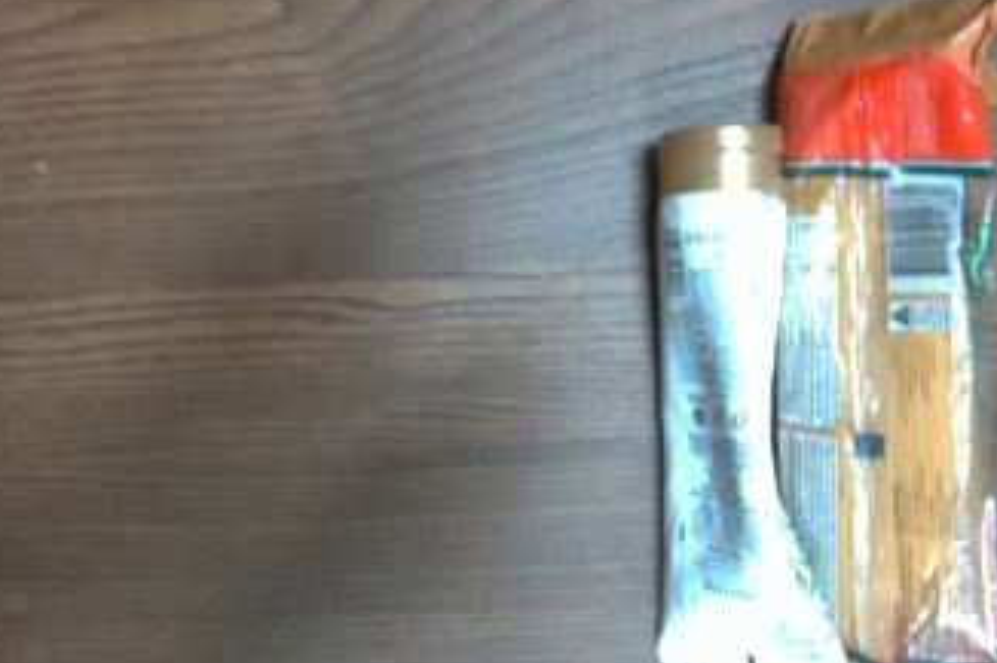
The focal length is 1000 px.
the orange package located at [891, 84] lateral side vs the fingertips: right
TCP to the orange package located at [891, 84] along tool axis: 27.9 centimetres
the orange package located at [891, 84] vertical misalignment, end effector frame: down by 5.5 centimetres
